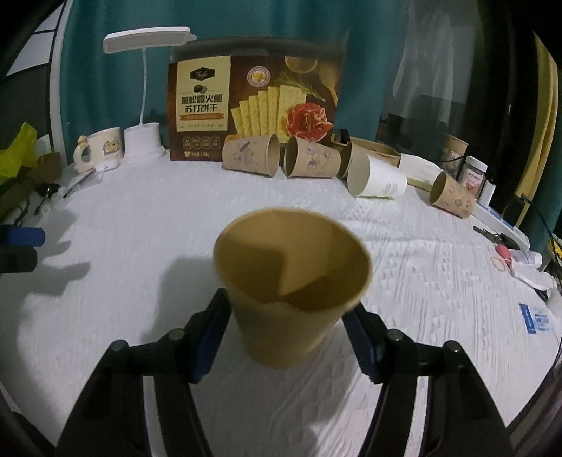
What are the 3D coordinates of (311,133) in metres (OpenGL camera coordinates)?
(0.051, 0.189, -0.367)

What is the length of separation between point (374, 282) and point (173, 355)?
176 mm

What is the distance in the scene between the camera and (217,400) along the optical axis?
0.097 meters

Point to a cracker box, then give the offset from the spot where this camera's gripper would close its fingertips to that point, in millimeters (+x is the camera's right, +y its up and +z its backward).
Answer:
(256, 102), offset (-51, 274, -202)

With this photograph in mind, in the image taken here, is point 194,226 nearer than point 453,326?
No

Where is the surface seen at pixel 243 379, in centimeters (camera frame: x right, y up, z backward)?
(-2.5, -9.0, -11.1)

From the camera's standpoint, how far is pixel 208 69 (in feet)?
0.942

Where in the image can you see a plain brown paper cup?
[293, 281]

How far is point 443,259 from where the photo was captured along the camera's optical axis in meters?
0.220

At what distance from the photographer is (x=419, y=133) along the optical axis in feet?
3.011

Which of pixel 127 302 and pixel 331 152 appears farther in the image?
pixel 331 152

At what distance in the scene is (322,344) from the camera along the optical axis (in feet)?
0.446

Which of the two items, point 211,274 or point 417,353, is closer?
point 417,353

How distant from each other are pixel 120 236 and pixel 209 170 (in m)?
0.212

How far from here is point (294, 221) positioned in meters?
0.118

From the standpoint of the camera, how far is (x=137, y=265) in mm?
170

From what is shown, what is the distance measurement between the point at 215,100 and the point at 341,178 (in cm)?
27.7

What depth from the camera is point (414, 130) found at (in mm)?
904

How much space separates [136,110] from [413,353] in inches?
26.18
